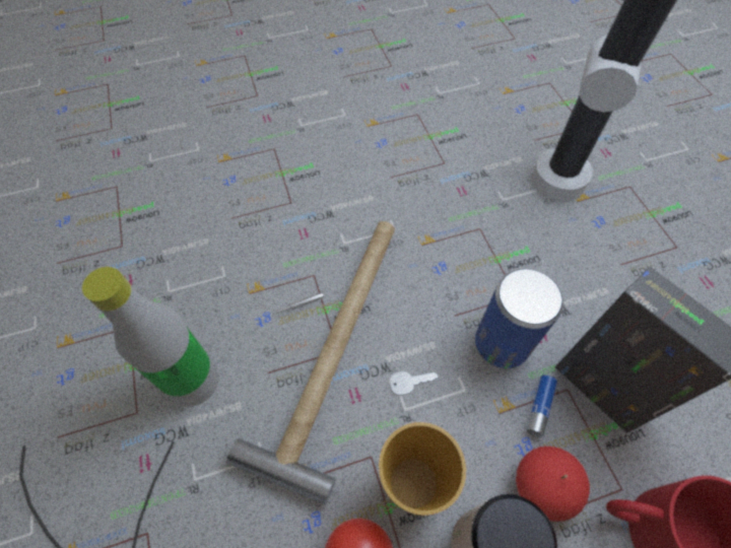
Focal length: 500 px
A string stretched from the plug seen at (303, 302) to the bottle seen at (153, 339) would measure 22 cm.
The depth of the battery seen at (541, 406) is 55 cm.
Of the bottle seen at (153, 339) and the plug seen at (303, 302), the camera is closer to the bottle.
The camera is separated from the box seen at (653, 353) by 44 cm.
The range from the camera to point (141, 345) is 43 cm.
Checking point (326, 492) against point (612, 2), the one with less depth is point (326, 492).
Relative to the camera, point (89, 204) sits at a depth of 71 cm.
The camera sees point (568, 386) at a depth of 57 cm.
